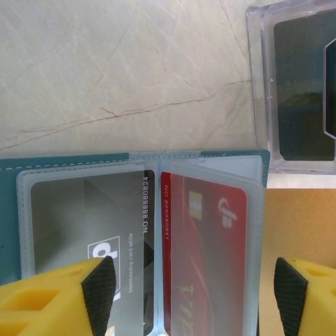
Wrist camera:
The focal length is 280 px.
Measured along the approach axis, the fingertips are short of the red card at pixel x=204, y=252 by 16mm.
